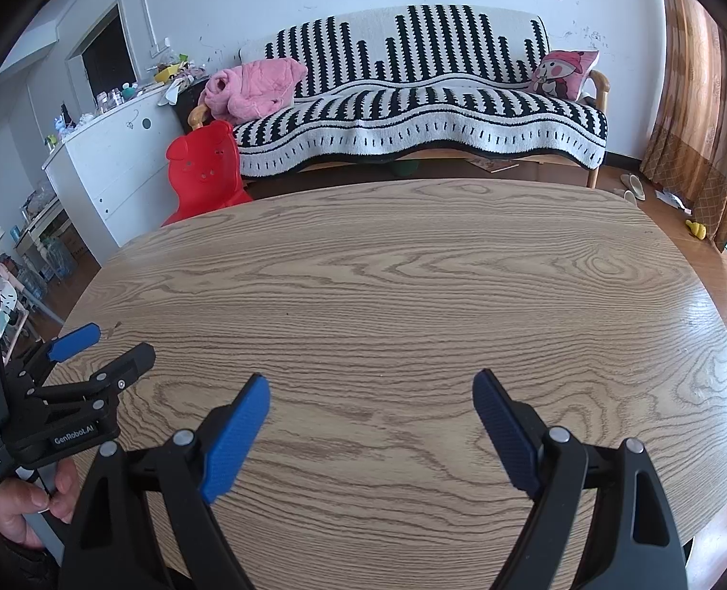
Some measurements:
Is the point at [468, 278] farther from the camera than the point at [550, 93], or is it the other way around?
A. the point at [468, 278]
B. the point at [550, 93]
B. the point at [550, 93]
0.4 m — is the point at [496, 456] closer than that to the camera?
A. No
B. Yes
B. Yes
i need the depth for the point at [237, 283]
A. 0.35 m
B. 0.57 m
A. 0.35 m
